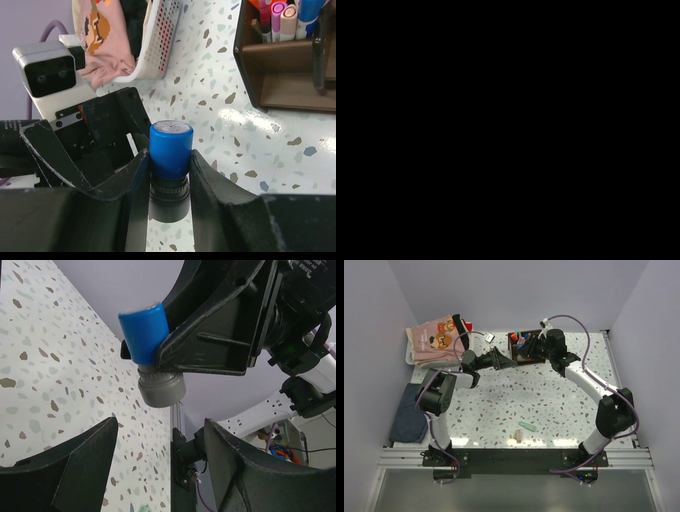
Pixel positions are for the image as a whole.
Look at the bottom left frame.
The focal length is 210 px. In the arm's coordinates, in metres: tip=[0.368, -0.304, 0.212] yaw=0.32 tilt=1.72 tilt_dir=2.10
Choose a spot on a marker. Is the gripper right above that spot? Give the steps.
Marker: pixel (143, 333)
Where the gripper would land: (2, 507)
Gap right in the image ≈ -0.057 m, ignoring height (the point only appears right of the landing spot because of the viewpoint)
Gap up in the image ≈ 0.002 m
Image right, in the arm's axes = (cos(yaw), sin(yaw)) = (cos(0.32), sin(0.32)) = (0.949, 0.315)
Image up, in the arm's axes = (-sin(yaw), cos(yaw)) = (-0.315, 0.949)
Move = gap right × image right + gap up × image up = -0.057 × (0.949, 0.315) + 0.002 × (-0.315, 0.949) = (-0.055, -0.016) m
Target = tip + move = (0.368, -0.304) + (-0.055, -0.016) = (0.313, -0.320) m
Length of the move = √((-0.055)² + (-0.016)²) = 0.057 m
Lined up (within 0.02 m)? 0.057 ≥ 0.02, so no
